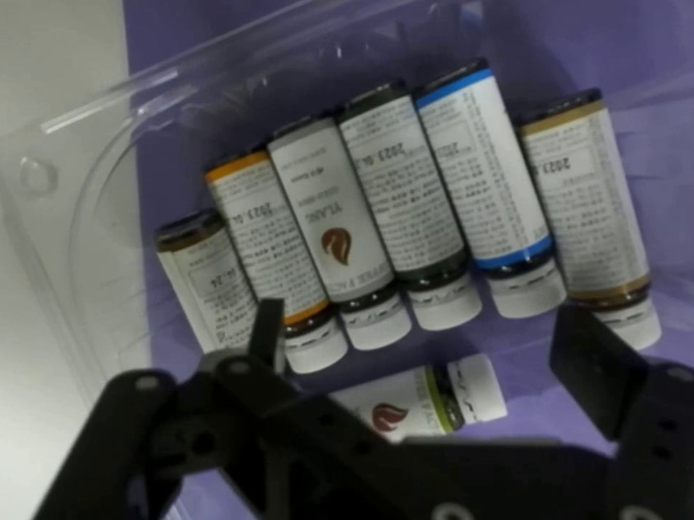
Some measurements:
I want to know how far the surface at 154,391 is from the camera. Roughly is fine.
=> roughly 10cm
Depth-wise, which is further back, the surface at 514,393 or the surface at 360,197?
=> the surface at 514,393
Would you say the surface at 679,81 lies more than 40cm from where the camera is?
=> no
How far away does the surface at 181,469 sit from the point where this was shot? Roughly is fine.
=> roughly 11cm
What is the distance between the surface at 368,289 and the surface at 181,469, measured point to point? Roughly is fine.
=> roughly 8cm
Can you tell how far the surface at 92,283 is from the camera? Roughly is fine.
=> roughly 21cm
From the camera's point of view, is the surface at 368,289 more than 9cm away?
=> yes
